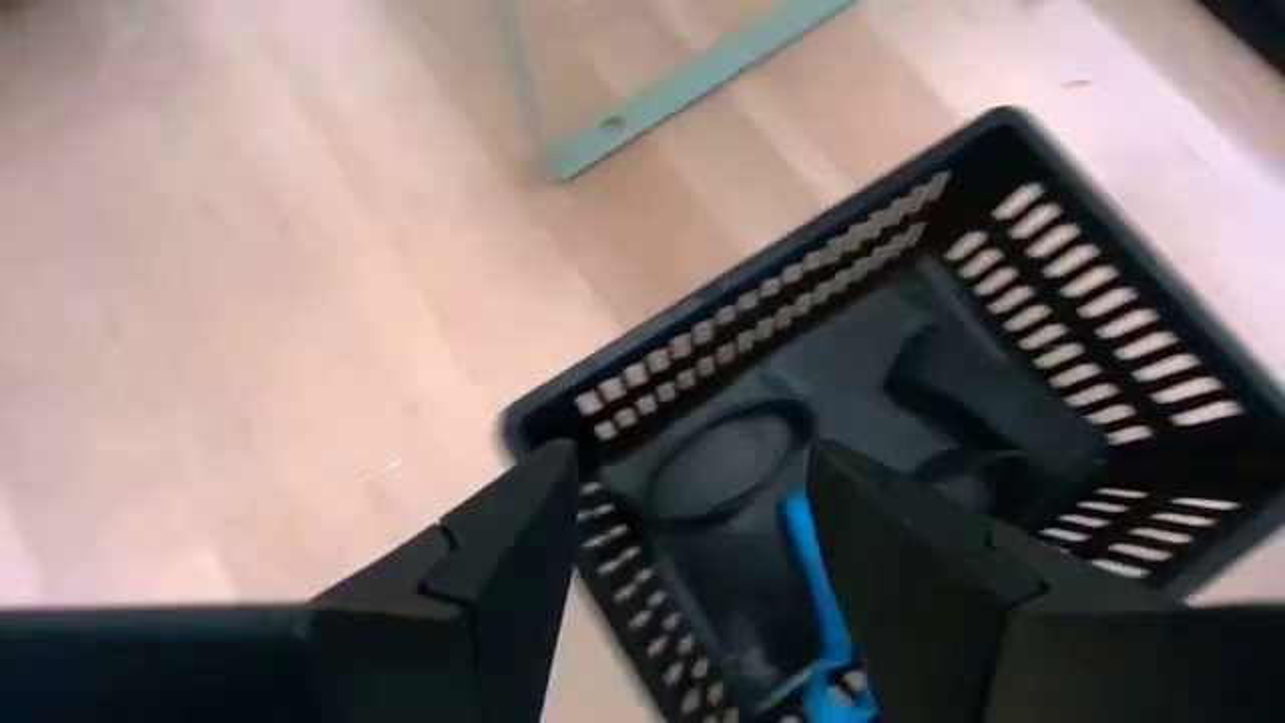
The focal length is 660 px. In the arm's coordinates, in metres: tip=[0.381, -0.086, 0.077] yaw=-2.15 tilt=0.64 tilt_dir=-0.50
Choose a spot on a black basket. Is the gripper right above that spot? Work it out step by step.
Black basket: at (984, 227)
Spot straight below the gripper: (692, 503)
Gap right in the picture ~ 0.085 m
Gap up in the picture ~ 0.076 m
Picture right, in the arm's axes = (cos(yaw), sin(yaw)) = (cos(-2.15), sin(-2.15)) = (-0.547, -0.837)
Picture up, in the arm's axes = (-sin(yaw), cos(yaw)) = (0.837, -0.547)
Move = gap right * picture right + gap up * picture up = 0.085 * (-0.547, -0.837) + 0.076 * (0.837, -0.547) = (0.017, -0.113) m
New position = tip + move = (0.381, -0.086) + (0.017, -0.113) = (0.398, -0.199) m
Length of the move = sqrt(0.017**2 + (-0.113)**2) = 0.114 m
Lined up (within 0.02 m)? 0.114 >= 0.02, so no
